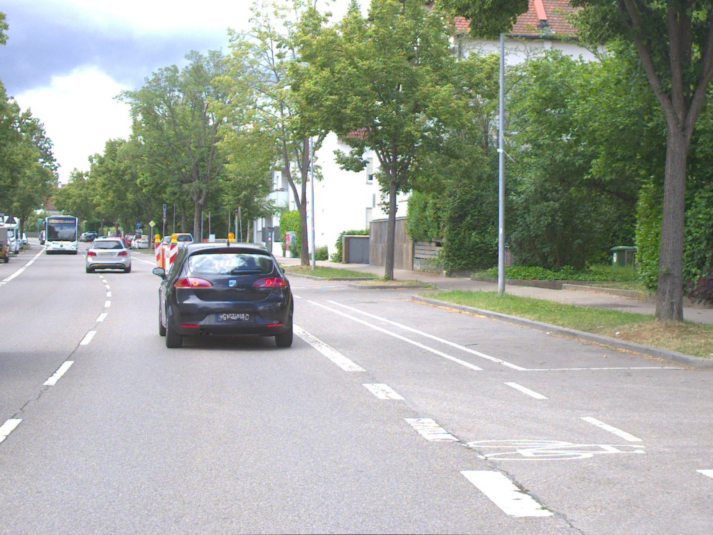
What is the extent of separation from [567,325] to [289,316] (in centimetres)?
665

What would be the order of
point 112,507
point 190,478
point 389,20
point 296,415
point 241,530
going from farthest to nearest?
point 389,20, point 296,415, point 190,478, point 112,507, point 241,530

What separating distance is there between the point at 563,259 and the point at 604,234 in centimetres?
137

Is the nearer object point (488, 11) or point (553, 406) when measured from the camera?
point (553, 406)

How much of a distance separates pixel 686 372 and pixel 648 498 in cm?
862

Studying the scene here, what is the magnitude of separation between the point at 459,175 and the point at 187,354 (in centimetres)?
2565

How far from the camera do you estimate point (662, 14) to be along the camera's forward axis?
22.2 m

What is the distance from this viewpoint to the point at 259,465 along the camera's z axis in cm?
1031

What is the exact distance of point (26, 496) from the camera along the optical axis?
912cm

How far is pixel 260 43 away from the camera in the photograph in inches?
2481

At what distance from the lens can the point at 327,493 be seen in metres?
9.27

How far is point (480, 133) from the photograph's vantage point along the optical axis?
52.6 metres

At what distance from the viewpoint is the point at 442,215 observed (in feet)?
176

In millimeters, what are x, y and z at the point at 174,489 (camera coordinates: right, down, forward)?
(-1130, 1366, 9468)

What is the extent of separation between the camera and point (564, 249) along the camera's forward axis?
44.1 metres

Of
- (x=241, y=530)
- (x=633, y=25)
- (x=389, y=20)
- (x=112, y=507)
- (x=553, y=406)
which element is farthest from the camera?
(x=389, y=20)

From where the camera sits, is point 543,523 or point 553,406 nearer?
point 543,523

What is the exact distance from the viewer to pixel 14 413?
1349cm

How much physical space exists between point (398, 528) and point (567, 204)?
32687 millimetres

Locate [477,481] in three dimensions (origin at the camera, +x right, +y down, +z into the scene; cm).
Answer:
(77, 135, 970)

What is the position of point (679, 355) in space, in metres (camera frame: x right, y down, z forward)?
(3.91, 1.06, 18.51)

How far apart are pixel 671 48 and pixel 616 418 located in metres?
9.76

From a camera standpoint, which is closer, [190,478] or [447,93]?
[190,478]
